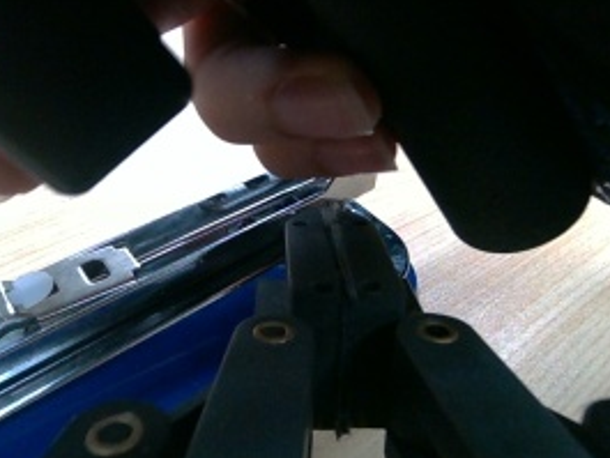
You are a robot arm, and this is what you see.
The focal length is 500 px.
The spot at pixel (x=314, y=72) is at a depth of 6 centimeters.
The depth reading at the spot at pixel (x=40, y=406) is 8 centimeters.
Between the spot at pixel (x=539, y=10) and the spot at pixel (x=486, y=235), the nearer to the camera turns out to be the spot at pixel (x=539, y=10).
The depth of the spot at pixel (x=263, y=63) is 6 centimeters.
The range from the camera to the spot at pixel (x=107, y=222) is 15 centimeters.
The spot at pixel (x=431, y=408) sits 7 centimeters from the camera.
